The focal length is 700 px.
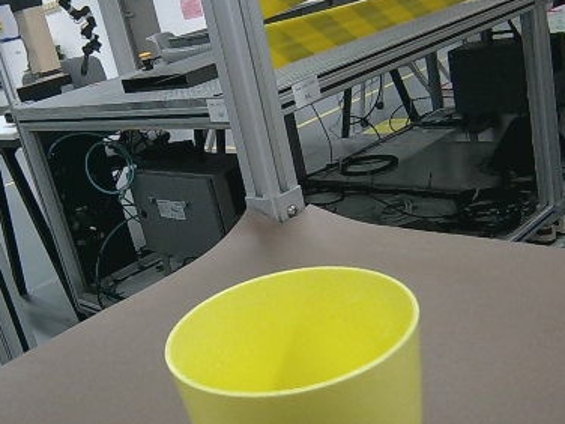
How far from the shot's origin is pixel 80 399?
1.226 feet

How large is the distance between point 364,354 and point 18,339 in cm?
93.4

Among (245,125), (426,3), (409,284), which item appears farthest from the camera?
(426,3)

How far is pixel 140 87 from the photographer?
192.4 centimetres

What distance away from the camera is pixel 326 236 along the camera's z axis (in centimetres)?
51.2

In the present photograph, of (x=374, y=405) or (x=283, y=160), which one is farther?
(x=283, y=160)

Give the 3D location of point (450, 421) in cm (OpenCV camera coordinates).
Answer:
(7.0, 8.8, 29.7)

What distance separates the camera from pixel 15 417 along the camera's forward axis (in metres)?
0.370

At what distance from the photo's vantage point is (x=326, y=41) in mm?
1566

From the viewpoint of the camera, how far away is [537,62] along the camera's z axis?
2.222m

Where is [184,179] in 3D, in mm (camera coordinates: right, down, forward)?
(-306, -101, 2155)

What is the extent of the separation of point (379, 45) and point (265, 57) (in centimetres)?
118.6

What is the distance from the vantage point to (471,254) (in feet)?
1.453

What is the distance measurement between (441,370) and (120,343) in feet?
0.646

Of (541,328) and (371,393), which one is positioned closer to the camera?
(371,393)

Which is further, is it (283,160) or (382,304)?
(283,160)

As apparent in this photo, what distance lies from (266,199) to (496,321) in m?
0.222

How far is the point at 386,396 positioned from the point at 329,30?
1.449 meters

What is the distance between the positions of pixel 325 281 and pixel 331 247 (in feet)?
0.780

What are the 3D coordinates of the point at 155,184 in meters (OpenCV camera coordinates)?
(-0.422, -0.093, 2.295)

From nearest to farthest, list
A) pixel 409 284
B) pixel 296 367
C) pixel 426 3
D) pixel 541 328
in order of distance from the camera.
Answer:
pixel 296 367 → pixel 541 328 → pixel 409 284 → pixel 426 3

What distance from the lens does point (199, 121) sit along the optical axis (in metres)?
1.573

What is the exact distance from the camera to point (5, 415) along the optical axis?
37.4 centimetres
